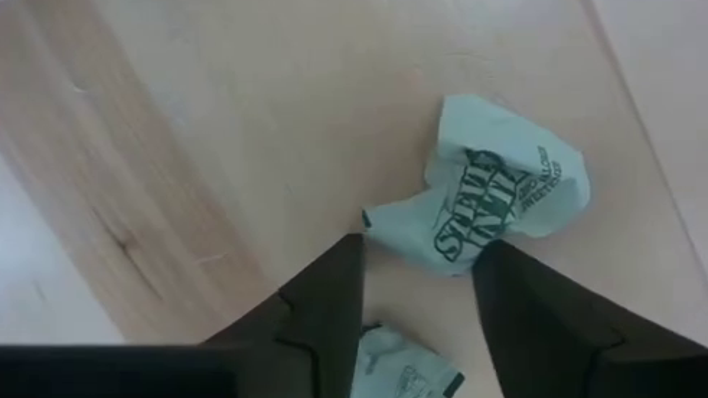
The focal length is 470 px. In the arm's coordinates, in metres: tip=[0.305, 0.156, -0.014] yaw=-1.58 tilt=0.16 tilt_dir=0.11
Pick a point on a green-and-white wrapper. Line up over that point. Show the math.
Green-and-white wrapper: pixel (503, 202)
Spot straight below the gripper: (420, 249)
Error right in the picture ~ 0.017 m
Error up in the picture ~ 0.013 m
Picture right, in the arm's axes = (cos(yaw), sin(yaw)) = (cos(-1.58), sin(-1.58)) = (-0.009, -1.000)
Picture up, in the arm's axes = (-sin(yaw), cos(yaw)) = (1.000, -0.009)
Move = error right * picture right + error up * picture up = 0.017 * (-0.009, -1.000) + 0.013 * (1.000, -0.009) = (0.013, -0.017) m
Goal = tip + move = (0.305, 0.156) + (0.013, -0.017) = (0.318, 0.139) m
Length of the move = sqrt(0.013**2 + (-0.017)**2) = 0.021 m
Lined up to begin with (within 0.02 m)? 0.021 >= 0.02, so no
